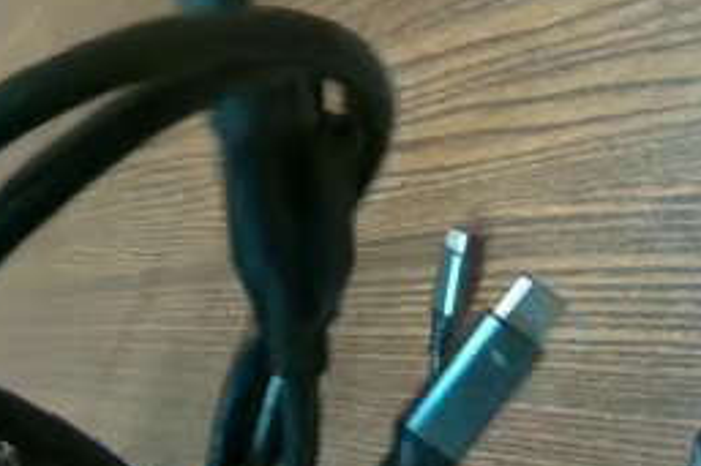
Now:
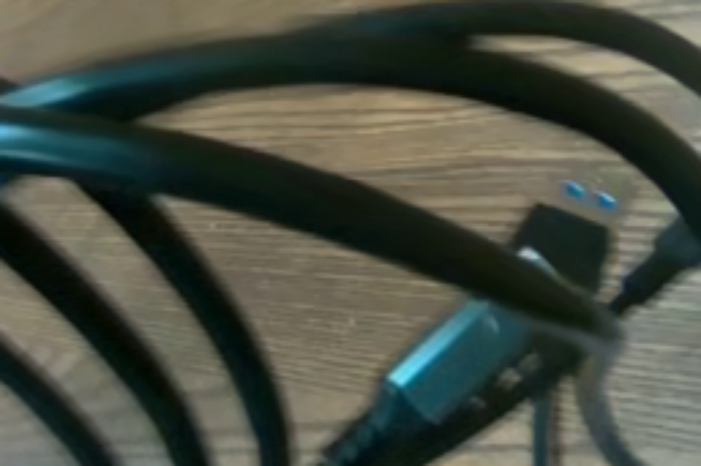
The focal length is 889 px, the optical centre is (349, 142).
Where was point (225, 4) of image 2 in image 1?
hidden
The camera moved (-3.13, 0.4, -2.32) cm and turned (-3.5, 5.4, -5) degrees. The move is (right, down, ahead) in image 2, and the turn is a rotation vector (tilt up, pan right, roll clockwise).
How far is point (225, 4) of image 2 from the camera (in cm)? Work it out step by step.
Same point in image 1: hidden, so can't triangulate
Estimated depth ≈ 43.6 cm
